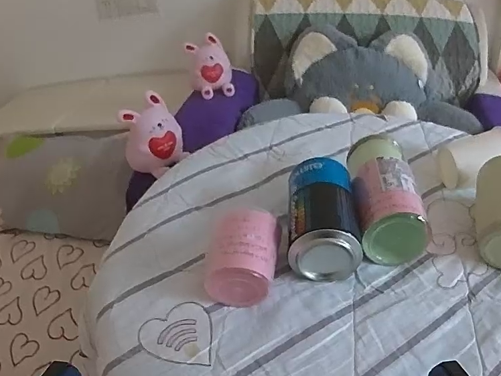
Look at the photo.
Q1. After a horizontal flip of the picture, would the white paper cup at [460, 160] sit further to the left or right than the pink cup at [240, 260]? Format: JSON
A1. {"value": "left"}

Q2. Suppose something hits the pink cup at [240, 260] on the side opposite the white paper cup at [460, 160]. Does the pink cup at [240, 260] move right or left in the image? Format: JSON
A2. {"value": "right"}

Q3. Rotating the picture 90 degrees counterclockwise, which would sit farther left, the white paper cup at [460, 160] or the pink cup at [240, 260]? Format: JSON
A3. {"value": "the white paper cup"}

